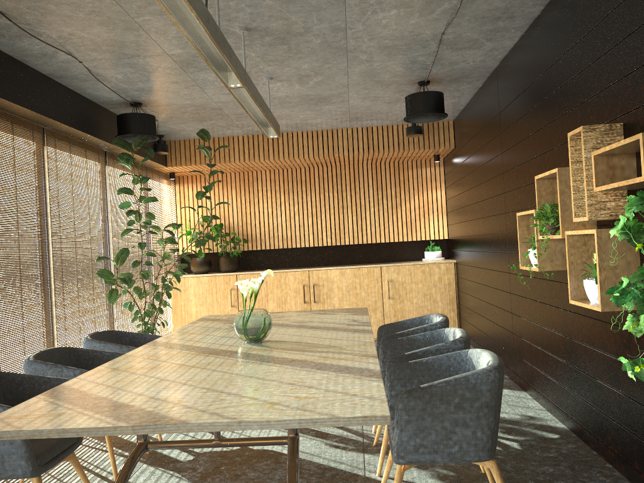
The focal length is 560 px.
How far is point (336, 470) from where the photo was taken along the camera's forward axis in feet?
13.2

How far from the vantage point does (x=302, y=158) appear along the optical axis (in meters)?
8.93

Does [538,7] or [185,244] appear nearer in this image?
[538,7]

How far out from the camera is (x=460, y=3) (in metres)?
4.32

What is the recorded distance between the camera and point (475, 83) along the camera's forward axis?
6755 millimetres

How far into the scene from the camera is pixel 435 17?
185 inches

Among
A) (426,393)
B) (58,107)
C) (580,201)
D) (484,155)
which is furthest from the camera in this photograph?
(484,155)

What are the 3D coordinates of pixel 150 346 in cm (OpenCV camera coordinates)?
(-133, 82, 434)

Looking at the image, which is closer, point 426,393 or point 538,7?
point 426,393

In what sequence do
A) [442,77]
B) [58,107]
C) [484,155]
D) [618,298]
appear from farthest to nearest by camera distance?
[484,155] → [442,77] → [58,107] → [618,298]

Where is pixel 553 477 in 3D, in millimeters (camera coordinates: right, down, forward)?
(1542, 1572, 3721)

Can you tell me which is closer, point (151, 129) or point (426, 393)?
point (426, 393)

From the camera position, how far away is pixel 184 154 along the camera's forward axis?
904 centimetres

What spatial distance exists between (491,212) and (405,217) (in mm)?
3460

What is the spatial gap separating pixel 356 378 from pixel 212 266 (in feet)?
25.5

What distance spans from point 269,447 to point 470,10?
396cm

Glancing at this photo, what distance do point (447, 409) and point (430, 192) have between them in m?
7.30

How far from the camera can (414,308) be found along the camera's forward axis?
9.35 metres

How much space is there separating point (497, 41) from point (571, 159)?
2.22 meters

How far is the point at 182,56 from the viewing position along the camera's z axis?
5.27 metres

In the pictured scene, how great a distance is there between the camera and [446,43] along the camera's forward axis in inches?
210

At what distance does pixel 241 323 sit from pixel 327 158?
5412 mm

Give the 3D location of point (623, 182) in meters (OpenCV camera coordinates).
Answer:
(1.59, -0.31, 2.95)
